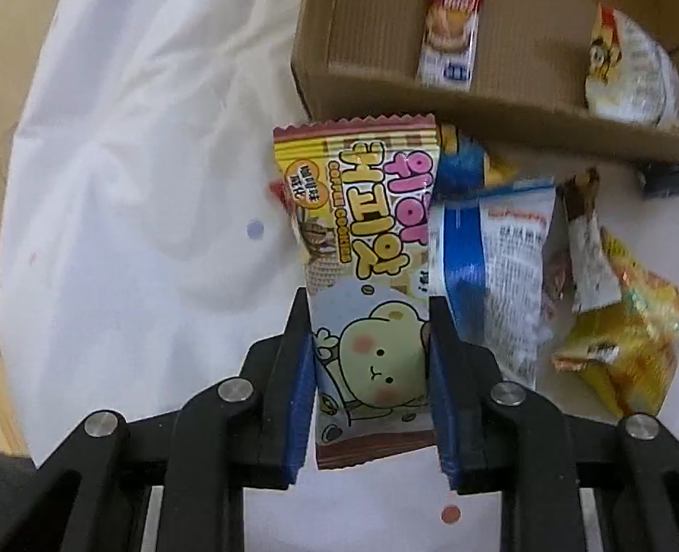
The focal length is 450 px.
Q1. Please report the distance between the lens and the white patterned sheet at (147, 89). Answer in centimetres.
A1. 27.5 centimetres

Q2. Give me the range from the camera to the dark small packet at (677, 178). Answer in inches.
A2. 9.6 inches

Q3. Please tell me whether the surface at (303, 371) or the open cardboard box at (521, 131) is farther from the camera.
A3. the open cardboard box at (521, 131)

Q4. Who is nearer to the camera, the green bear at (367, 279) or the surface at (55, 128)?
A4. the green bear at (367, 279)

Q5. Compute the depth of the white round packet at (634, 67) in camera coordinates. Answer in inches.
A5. 8.8 inches

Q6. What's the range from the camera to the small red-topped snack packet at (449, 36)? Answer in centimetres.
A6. 25.2 centimetres

